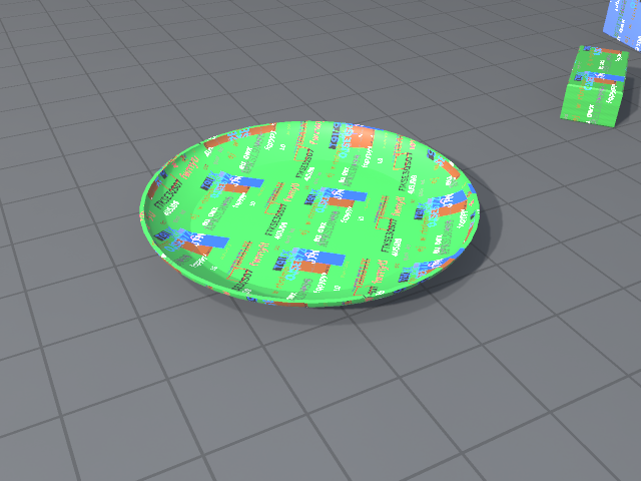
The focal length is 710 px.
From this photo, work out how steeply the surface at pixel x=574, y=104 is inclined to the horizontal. 90 deg
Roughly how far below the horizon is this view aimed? 35 deg
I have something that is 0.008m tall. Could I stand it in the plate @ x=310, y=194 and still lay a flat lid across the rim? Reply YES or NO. YES
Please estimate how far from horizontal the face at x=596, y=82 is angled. 1 deg
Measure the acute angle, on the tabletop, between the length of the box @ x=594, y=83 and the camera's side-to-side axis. 68 deg
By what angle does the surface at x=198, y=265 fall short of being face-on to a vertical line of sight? 22 deg
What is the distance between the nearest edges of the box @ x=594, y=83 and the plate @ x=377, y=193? 0.112m
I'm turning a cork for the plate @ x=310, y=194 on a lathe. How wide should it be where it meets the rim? 0.149m
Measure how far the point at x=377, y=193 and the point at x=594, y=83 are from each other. 0.164m
